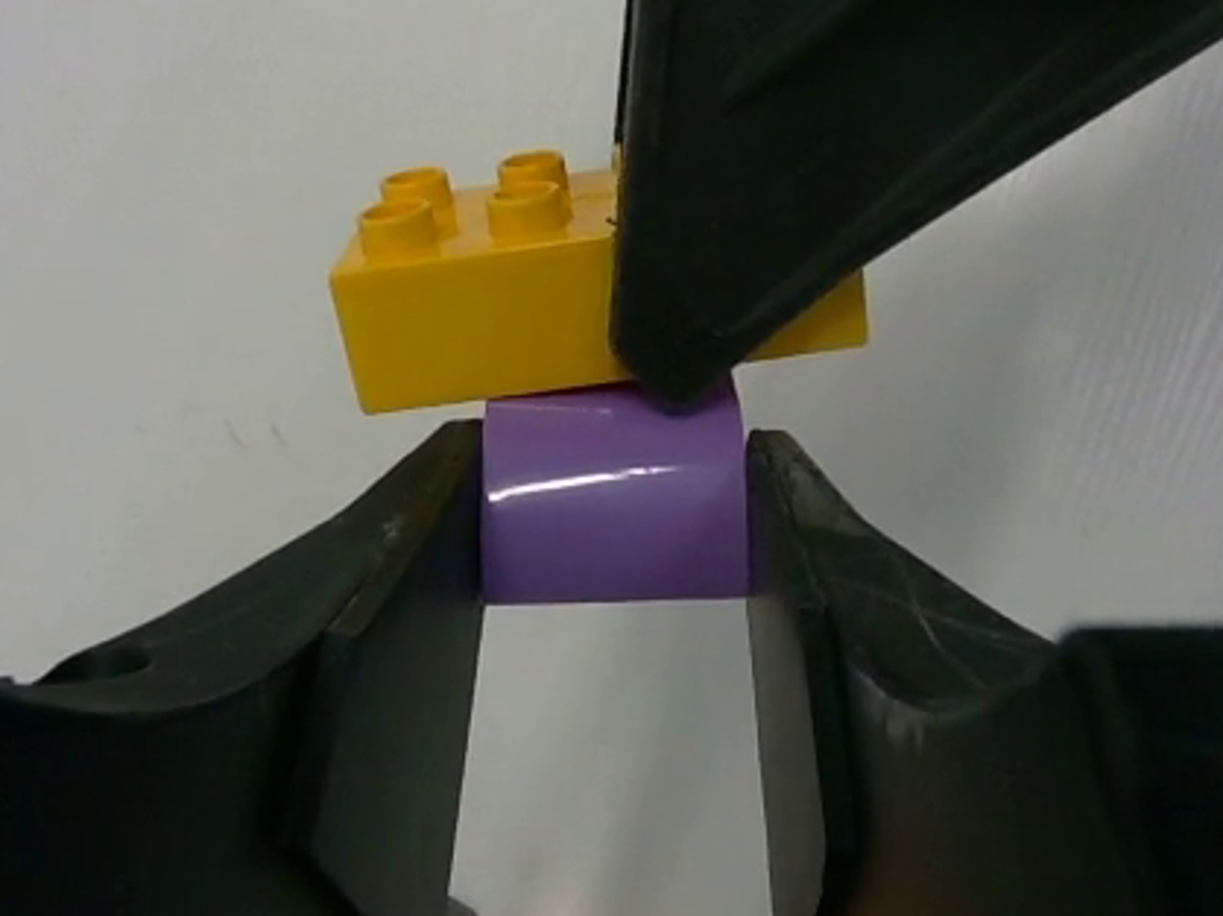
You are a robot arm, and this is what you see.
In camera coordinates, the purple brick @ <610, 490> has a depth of 13.4 cm.
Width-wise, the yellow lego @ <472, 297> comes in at 3.3 cm.
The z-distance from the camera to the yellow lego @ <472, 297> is 13.3 cm.
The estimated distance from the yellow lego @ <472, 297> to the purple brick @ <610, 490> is 2.8 cm.
